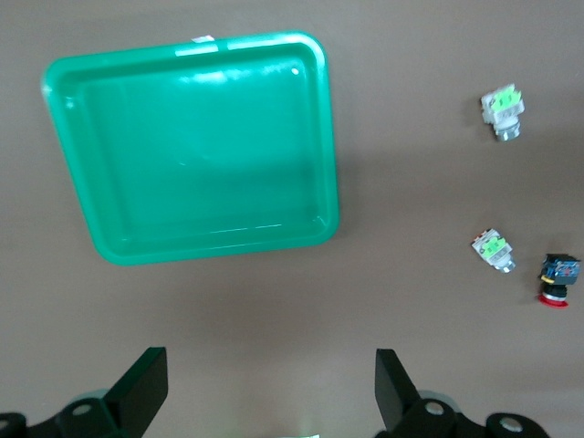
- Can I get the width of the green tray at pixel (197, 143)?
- 32.6 centimetres
